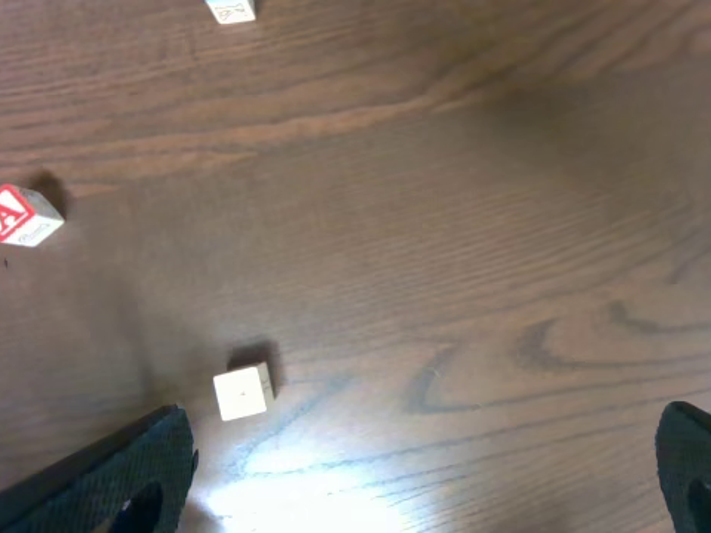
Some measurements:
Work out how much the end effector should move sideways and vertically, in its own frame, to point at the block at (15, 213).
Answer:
Left: 27 cm, down: 3 cm.
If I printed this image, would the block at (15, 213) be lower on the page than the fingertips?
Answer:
No.
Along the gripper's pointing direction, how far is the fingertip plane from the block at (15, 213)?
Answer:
23 cm.
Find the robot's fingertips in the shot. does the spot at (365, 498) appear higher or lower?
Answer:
Lower.
